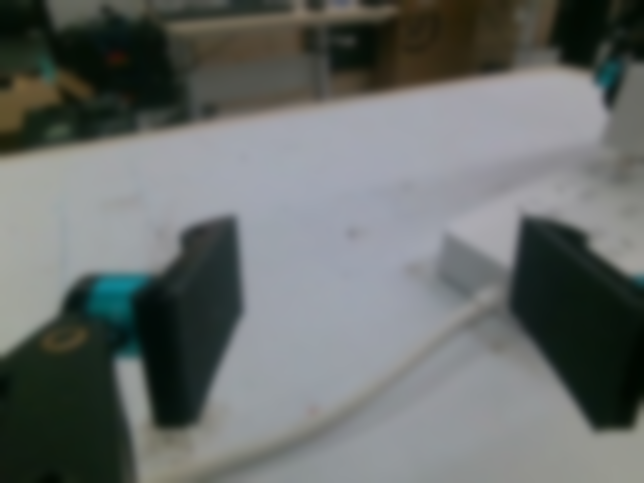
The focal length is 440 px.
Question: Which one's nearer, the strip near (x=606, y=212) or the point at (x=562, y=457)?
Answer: point at (x=562, y=457)

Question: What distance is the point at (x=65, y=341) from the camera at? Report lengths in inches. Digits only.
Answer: 2.8

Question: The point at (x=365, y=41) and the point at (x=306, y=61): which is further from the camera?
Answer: point at (x=365, y=41)

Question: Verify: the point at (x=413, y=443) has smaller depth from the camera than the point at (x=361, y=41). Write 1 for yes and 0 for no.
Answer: 1

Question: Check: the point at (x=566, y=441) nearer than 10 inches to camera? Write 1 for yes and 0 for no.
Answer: 1

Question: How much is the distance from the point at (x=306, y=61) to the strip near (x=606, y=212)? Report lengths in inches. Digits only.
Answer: 75.2

